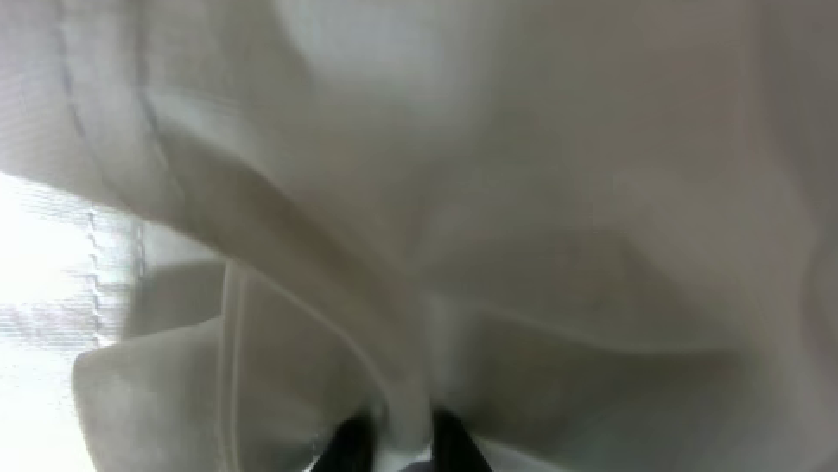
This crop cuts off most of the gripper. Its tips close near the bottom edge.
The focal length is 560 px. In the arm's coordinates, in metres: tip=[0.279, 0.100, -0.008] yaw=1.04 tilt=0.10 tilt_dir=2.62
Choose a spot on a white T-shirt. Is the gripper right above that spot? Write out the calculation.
White T-shirt: at (579, 156)
Where the gripper would land: (400, 440)
Error right in the picture ≈ 0.028 m
Error up in the picture ≈ 0.050 m
Picture right, in the arm's axes = (cos(yaw), sin(yaw)) = (cos(1.04), sin(1.04)) = (0.506, 0.862)
Picture up, in the arm's axes = (-sin(yaw), cos(yaw)) = (-0.862, 0.506)
Move = error right × picture right + error up × picture up = 0.028 × (0.506, 0.862) + 0.050 × (-0.862, 0.506) = (-0.029, 0.049) m
Goal = tip + move = (0.279, 0.100) + (-0.029, 0.049) = (0.250, 0.149) m
Length of the move = √((-0.029)² + 0.049²) = 0.057 m
Lined up (within 0.02 m)? 0.057 ≥ 0.02, so no
